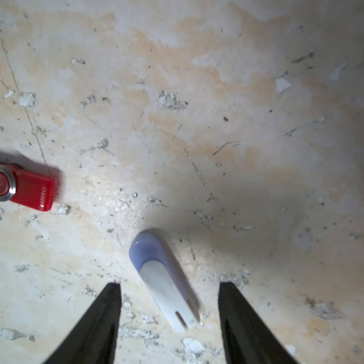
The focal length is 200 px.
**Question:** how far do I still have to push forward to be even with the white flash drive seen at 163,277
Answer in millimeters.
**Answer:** 15

